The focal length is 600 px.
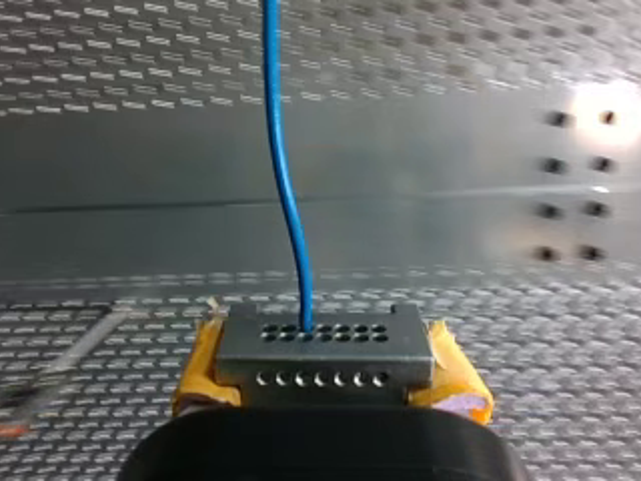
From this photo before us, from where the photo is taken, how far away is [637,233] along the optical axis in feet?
1.334

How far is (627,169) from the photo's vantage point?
397mm

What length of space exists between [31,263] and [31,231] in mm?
24

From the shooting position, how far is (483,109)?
1.295ft

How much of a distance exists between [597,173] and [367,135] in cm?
15.2

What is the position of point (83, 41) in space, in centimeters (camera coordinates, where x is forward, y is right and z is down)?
(40.3, -15.7, -13.1)

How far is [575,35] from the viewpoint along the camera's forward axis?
0.381 metres

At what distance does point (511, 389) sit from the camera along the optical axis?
1.441ft

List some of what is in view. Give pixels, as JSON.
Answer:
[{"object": "connector", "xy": [325, 347]}]

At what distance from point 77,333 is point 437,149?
0.295m

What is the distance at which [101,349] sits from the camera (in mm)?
452

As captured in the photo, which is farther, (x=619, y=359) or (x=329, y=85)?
(x=619, y=359)

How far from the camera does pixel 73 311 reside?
446mm

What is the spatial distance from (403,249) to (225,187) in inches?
5.16

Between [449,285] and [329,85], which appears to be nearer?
[329,85]

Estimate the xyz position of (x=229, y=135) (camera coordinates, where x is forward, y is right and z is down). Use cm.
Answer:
(41.0, -6.2, -7.1)

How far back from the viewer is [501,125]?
0.396m

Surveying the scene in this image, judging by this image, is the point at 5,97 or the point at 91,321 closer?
the point at 5,97
